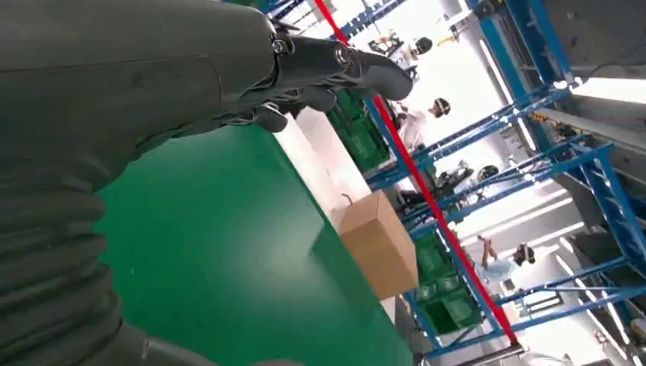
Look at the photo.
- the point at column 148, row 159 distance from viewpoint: 40.3 cm
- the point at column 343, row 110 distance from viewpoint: 189.4 cm
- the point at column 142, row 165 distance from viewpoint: 38.9 cm
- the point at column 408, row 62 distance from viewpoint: 305.9 cm
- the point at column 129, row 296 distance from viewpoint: 30.2 cm
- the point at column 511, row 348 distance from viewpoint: 226.1 cm
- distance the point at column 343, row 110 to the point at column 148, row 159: 157.5 cm
